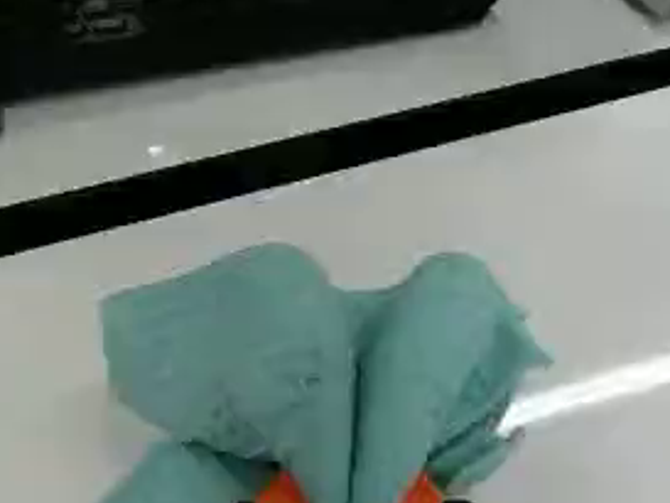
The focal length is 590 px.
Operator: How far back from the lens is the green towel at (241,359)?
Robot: The green towel at (241,359) sits about 17.6 cm away.
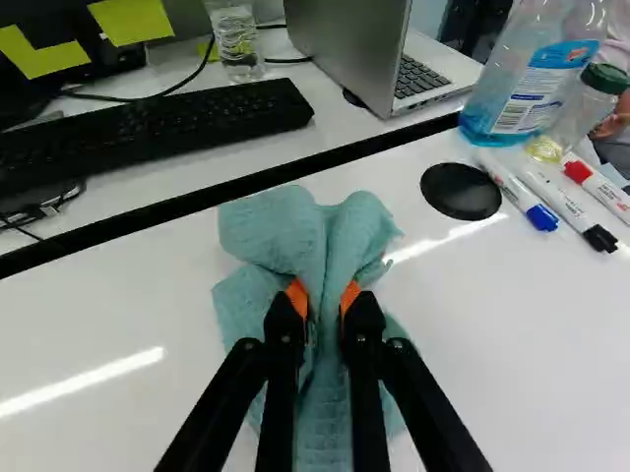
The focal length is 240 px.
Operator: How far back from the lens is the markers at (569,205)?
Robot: The markers at (569,205) sits about 24.1 cm away.
